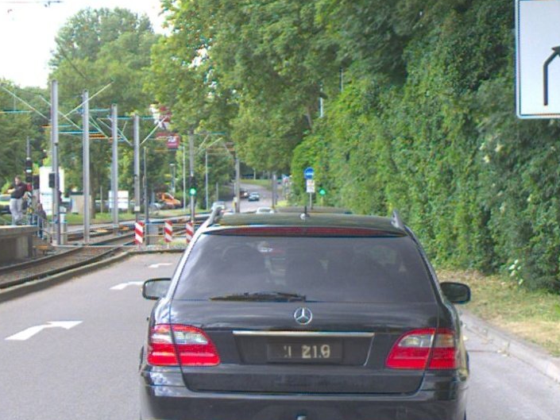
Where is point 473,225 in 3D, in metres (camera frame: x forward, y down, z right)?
(51.29, 0.30, 3.62)

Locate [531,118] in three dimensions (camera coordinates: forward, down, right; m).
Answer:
(39.15, -1.30, 3.60)

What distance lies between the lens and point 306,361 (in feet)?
44.8

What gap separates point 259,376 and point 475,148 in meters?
35.2

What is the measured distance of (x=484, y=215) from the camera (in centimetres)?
4879

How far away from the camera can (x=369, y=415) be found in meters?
13.6

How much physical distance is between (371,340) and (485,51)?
114 ft

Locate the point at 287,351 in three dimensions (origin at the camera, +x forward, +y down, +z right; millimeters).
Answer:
(13537, 700, 37)

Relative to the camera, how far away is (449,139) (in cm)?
5275

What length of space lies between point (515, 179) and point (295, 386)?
27.5 m

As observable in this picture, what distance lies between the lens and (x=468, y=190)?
51.2 m

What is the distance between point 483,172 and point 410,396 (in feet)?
116

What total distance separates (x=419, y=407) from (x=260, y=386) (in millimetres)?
806

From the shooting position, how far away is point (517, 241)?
48.5 metres

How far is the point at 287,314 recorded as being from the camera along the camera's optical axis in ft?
44.9

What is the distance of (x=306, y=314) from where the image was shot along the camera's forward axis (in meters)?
13.7

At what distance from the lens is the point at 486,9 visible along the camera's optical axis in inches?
2013
